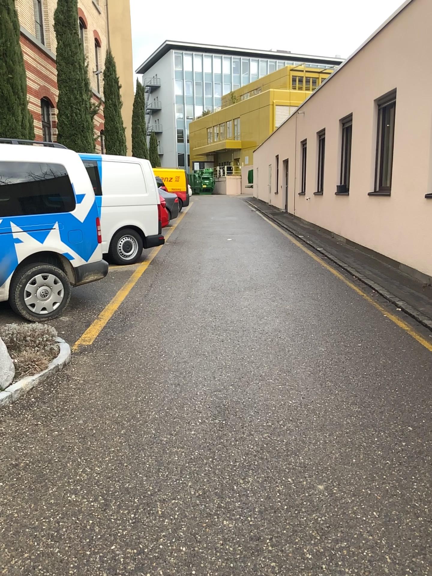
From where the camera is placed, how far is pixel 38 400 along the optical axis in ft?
10.8

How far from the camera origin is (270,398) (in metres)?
3.40

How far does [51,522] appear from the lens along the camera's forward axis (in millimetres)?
2172

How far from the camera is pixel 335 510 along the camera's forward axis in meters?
2.26

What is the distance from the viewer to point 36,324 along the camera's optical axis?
4406 millimetres

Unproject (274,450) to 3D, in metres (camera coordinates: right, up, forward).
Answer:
(0.34, -0.97, 2.75)

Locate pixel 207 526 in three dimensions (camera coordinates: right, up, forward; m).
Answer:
(-0.04, -1.10, 2.15)

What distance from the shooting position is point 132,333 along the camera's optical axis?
4.66 m

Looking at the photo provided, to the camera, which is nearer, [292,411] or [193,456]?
[193,456]

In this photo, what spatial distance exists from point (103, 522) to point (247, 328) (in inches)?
111

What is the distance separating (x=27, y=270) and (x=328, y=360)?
302 cm

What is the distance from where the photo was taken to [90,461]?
8.60 feet

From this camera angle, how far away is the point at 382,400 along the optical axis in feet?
11.0

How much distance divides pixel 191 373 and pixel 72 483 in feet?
4.91

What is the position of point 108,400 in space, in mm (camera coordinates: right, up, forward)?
(-742, -824, 3318)

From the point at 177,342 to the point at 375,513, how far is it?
2.50 metres

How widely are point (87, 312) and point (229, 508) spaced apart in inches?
124

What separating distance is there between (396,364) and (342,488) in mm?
1809

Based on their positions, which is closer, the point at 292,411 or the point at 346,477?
the point at 346,477

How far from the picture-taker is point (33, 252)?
4918 millimetres
